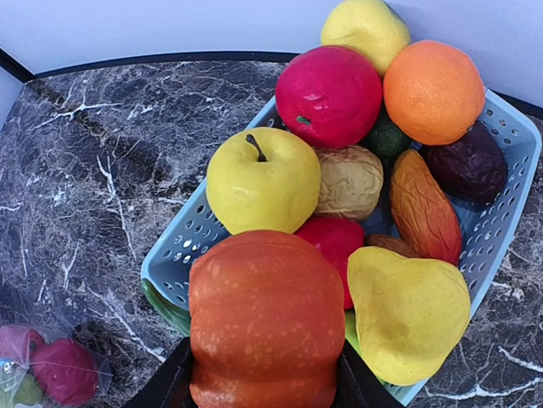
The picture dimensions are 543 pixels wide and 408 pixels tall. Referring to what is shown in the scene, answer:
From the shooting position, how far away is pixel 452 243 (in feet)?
0.627

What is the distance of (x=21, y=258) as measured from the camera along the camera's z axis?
1.178 ft

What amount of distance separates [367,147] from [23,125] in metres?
0.666

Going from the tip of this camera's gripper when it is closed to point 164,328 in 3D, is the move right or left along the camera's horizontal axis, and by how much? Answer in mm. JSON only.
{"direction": "left", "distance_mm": 105}

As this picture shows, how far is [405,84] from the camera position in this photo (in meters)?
0.155

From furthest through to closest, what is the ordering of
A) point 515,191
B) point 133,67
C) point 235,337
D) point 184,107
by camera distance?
1. point 133,67
2. point 184,107
3. point 515,191
4. point 235,337

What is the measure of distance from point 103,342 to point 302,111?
330 mm

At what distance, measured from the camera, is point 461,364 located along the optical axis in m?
0.200

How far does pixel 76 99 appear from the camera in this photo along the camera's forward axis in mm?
426

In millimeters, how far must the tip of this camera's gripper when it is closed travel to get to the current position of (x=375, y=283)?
83

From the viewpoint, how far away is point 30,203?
1.266 ft

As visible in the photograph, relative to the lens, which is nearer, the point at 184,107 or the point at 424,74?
the point at 424,74

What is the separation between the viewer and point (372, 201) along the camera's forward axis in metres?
0.214

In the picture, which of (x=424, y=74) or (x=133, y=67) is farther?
(x=133, y=67)

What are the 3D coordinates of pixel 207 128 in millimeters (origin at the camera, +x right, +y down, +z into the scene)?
(-66, -89, 331)

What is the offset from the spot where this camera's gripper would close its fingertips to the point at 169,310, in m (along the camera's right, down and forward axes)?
(-0.069, 0.025, 0.100)

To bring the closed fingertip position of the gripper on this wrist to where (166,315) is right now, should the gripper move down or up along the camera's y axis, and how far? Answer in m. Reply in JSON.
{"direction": "down", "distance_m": 0.029}

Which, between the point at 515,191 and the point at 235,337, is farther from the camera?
the point at 515,191

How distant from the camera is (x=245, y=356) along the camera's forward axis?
2.70 inches

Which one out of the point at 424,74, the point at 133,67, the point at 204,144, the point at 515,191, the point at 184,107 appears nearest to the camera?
the point at 424,74

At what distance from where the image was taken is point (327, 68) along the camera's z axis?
0.556ft

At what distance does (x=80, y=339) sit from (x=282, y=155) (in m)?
0.341

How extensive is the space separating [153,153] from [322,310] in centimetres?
31.7

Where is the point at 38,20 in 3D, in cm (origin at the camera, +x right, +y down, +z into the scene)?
(-42.2, -34.4, 35.4)

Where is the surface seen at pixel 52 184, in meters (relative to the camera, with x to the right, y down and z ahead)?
(-0.339, -0.033, 0.381)

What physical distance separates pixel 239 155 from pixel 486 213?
21.8 cm

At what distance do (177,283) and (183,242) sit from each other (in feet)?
0.114
